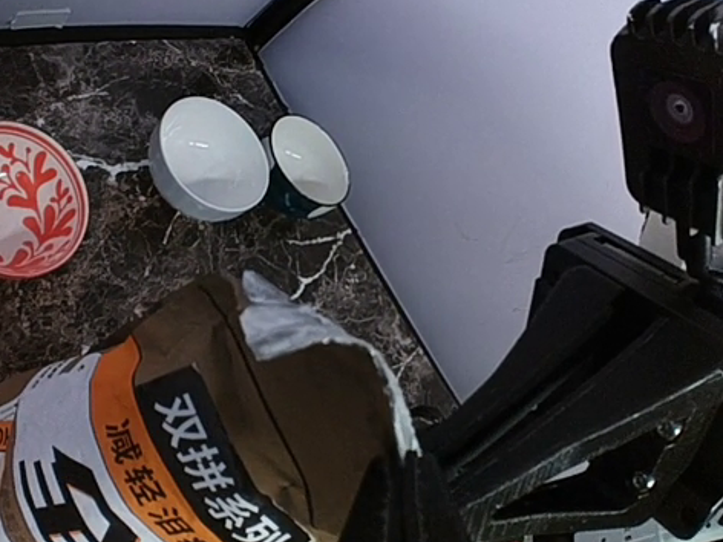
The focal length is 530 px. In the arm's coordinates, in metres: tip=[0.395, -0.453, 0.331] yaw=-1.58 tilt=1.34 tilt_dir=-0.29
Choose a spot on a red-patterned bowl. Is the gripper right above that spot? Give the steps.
Red-patterned bowl: at (11, 195)
Where the gripper would land: (33, 515)
Error right in the image ≈ -0.100 m
Error up in the image ≈ 0.201 m
Image right, in the arm's axes = (cos(yaw), sin(yaw)) = (cos(-1.58), sin(-1.58)) = (-0.009, -1.000)
Image up, in the arm's axes = (-sin(yaw), cos(yaw)) = (1.000, -0.009)
Move = error right * image right + error up * image up = -0.100 * (-0.009, -1.000) + 0.201 * (1.000, -0.009) = (0.202, 0.098) m
Goal = tip + move = (0.395, -0.453) + (0.202, 0.098) = (0.597, -0.355) m
Length of the move = sqrt(0.202^2 + 0.098^2) = 0.225 m
Lined up (within 0.02 m)? 0.225 >= 0.02, so no
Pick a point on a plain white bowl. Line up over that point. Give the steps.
Plain white bowl: at (209, 163)
Where the gripper would land: (33, 515)
Error right in the image ≈ 0.040 m
Error up in the image ≈ 0.337 m
Image right, in the arm's axes = (cos(yaw), sin(yaw)) = (cos(-1.58), sin(-1.58)) = (-0.009, -1.000)
Image up, in the arm's axes = (-sin(yaw), cos(yaw)) = (1.000, -0.009)
Move = error right * image right + error up * image up = 0.040 * (-0.009, -1.000) + 0.337 * (1.000, -0.009) = (0.337, -0.043) m
Goal = tip + move = (0.395, -0.453) + (0.337, -0.043) = (0.732, -0.496) m
Length of the move = sqrt(0.337^2 + (-0.043)^2) = 0.340 m
Lined up to begin with (within 0.02 m)? 0.340 >= 0.02, so no
